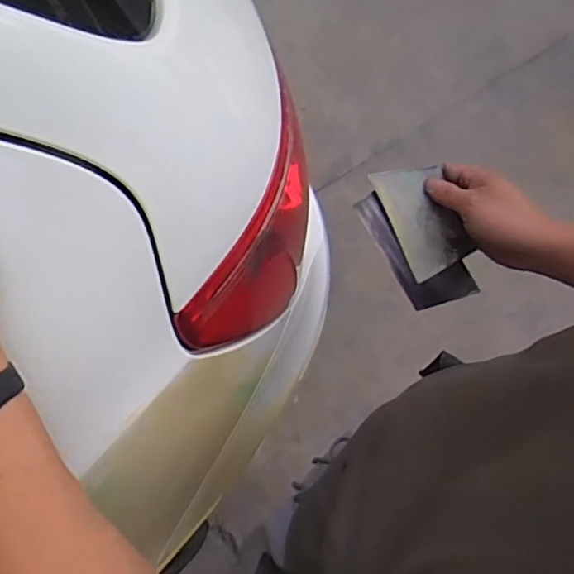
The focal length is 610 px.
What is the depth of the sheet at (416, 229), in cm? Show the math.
Edges: (390, 170), (449, 302)
True span ~ 14.4 cm
Span in pixels = sqrt((449 - 390)**2 + (302 - 170)**2) = 145 px
Distance = focal length * true span / span in pixels = 610 * 14.4 / 145 = 60.6 cm
